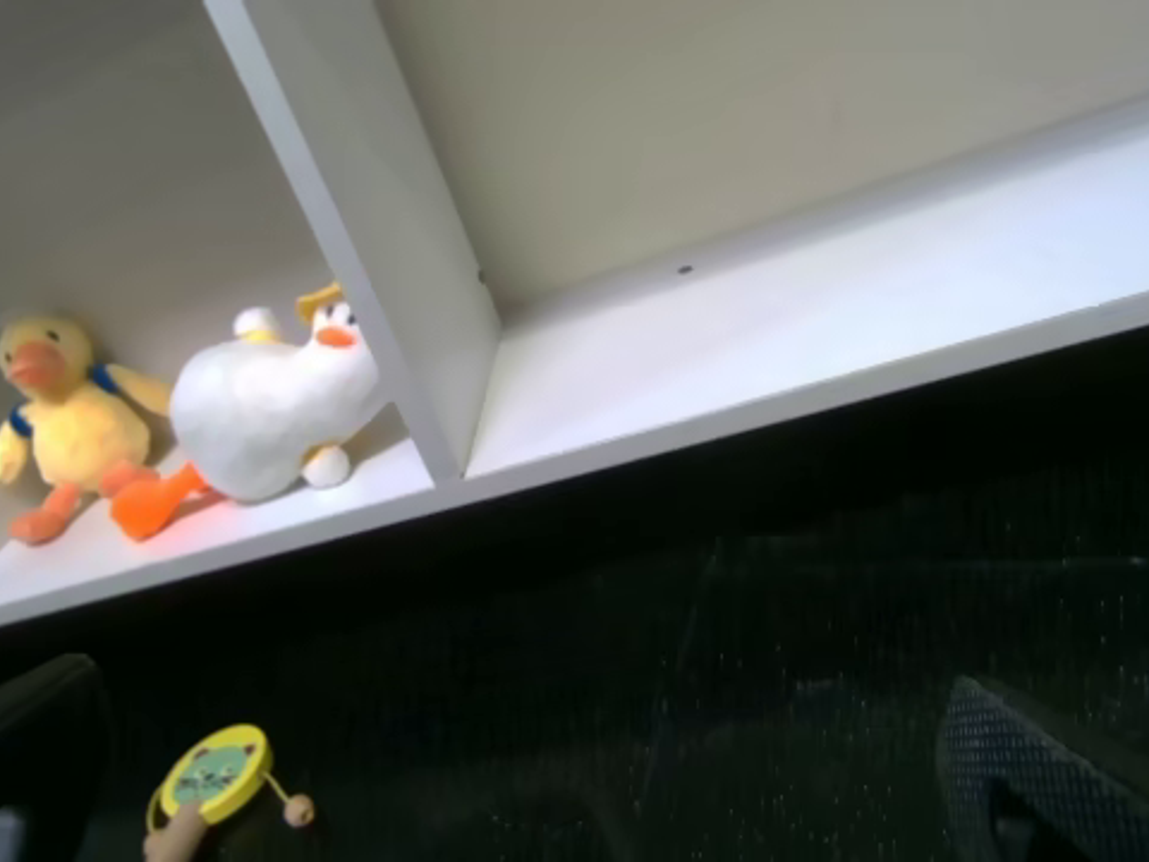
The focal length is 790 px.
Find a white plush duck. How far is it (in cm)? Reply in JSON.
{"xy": [271, 401], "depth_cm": 34.9}
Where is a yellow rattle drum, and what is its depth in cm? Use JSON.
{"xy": [221, 779], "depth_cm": 33.8}
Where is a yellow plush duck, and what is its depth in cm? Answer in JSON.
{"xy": [56, 432], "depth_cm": 44.9}
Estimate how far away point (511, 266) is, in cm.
48.6
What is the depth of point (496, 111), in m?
0.440
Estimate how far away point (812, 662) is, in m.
0.292
